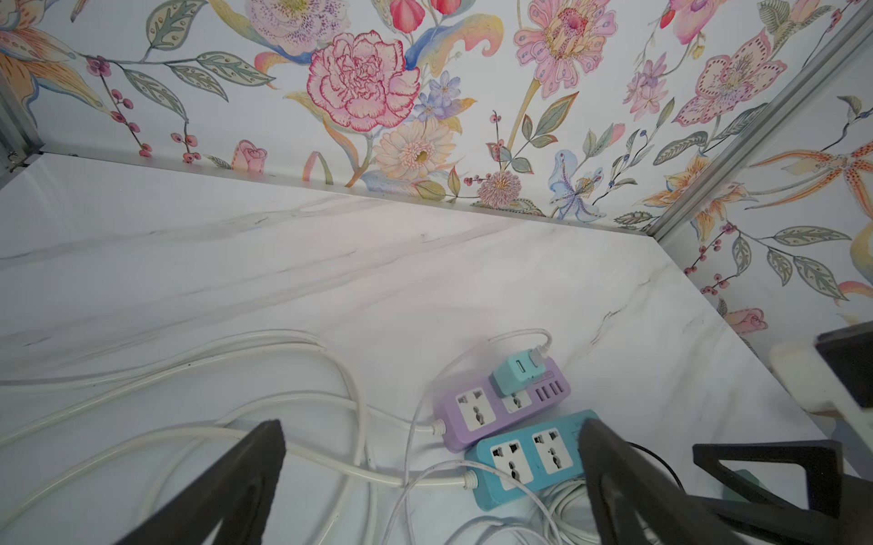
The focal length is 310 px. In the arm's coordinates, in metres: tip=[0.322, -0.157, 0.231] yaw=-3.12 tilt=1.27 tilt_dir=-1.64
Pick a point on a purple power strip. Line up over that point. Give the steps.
Purple power strip: pixel (474, 411)
Going straight down, the gripper lands at: (353, 533)
Offset right in the image ~ 0.101 m
Offset up in the image ~ 0.090 m
Image right, in the arm's axes = (cos(yaw), sin(yaw)) = (cos(-3.12), sin(-3.12)) = (-1.000, -0.022)
Image up, in the arm's axes = (-sin(yaw), cos(yaw)) = (0.022, -1.000)
Move = offset right * image right + offset up * image up = 0.101 * (-1.000, -0.022) + 0.090 * (0.022, -1.000) = (-0.099, -0.092) m
Target = tip + move = (0.322, -0.157) + (-0.099, -0.092) = (0.223, -0.249) m
Length of the move = sqrt((-0.099)**2 + (-0.092)**2) = 0.135 m
Already lined up (within 0.02 m)? 0.135 >= 0.02, so no
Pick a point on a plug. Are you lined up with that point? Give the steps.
Plug: pixel (523, 368)
Going straight down, the gripper lands at: (353, 533)
Offset right in the image ~ 0.136 m
Offset up in the image ~ 0.116 m
Image right, in the arm's axes = (cos(yaw), sin(yaw)) = (cos(-3.12), sin(-3.12)) = (-1.000, -0.022)
Image up, in the arm's axes = (-sin(yaw), cos(yaw)) = (0.022, -1.000)
Move = offset right * image right + offset up * image up = 0.136 * (-1.000, -0.022) + 0.116 * (0.022, -1.000) = (-0.133, -0.119) m
Target = tip + move = (0.322, -0.157) + (-0.133, -0.119) = (0.189, -0.276) m
Length of the move = sqrt((-0.133)**2 + (-0.119)**2) = 0.178 m
Lined up (within 0.02 m)? 0.178 >= 0.02, so no
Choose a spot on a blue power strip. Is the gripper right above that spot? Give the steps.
Blue power strip: pixel (534, 453)
Going straight down, the gripper lands at: (353, 533)
Offset right in the image ~ 0.156 m
Offset up in the image ~ 0.058 m
Image right, in the arm's axes = (cos(yaw), sin(yaw)) = (cos(-3.12), sin(-3.12)) = (-1.000, -0.022)
Image up, in the arm's axes = (-sin(yaw), cos(yaw)) = (0.022, -1.000)
Move = offset right * image right + offset up * image up = 0.156 * (-1.000, -0.022) + 0.058 * (0.022, -1.000) = (-0.155, -0.061) m
Target = tip + move = (0.322, -0.157) + (-0.155, -0.061) = (0.167, -0.218) m
Length of the move = sqrt((-0.155)**2 + (-0.061)**2) = 0.167 m
Lined up (within 0.02 m)? 0.167 >= 0.02, so no
